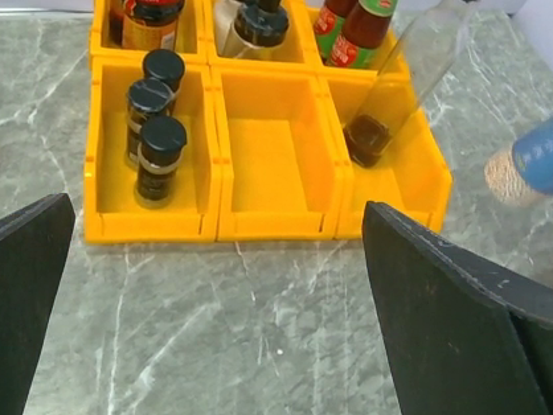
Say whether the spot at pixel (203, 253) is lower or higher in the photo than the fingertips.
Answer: In the photo, the spot at pixel (203, 253) appears lower than the fingertips.
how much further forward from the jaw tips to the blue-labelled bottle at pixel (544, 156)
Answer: 19 cm ahead.
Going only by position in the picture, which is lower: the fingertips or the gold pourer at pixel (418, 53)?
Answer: The fingertips are lower in the picture.
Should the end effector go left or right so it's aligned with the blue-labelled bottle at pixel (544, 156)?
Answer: Looks like right.
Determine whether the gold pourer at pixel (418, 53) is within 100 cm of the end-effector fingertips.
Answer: yes
